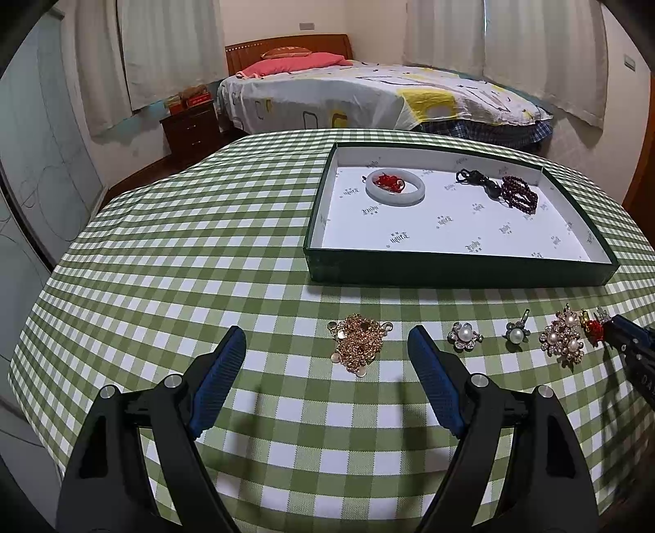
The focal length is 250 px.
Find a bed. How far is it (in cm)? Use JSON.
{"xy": [369, 94], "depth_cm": 53.8}
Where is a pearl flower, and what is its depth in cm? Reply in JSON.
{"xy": [465, 336], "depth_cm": 14.6}
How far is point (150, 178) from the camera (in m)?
1.760
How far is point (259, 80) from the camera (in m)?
1.230
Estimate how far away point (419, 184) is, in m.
0.273
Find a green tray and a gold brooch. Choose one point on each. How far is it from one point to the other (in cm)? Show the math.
Green tray: pixel (450, 273), depth ≈ 16.8 cm
Gold brooch: pixel (360, 345), depth ≈ 15.5 cm
Gap across the image ≈ 8.2 cm
Depth gap = 16.8 − 15.5 = 1.3 cm
Total distance = √(gap across the image² + depth gap²) = √(8.2² + 1.3²) = 8.3 cm
